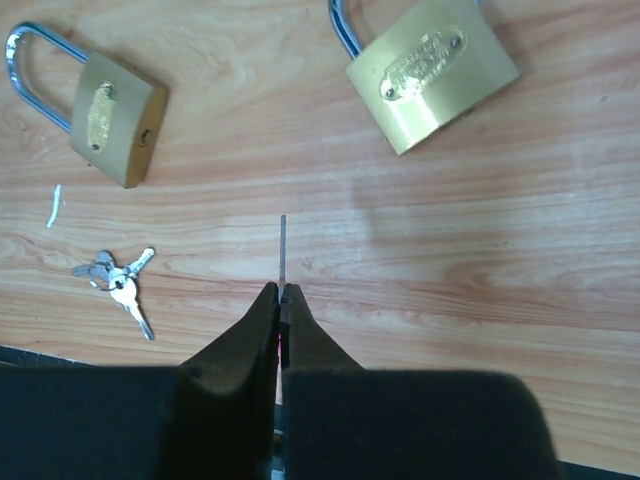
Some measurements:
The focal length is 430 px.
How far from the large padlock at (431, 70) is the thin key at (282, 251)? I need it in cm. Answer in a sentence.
The vector from the thin key at (282, 251) to the large padlock at (431, 70) has a length of 10.1 cm.

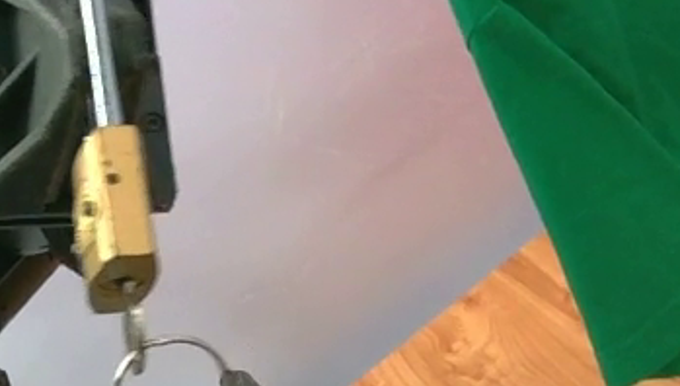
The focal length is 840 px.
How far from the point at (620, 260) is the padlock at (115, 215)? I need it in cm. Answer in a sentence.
The vector from the padlock at (115, 215) to the point at (620, 260) has a length of 33.2 cm.

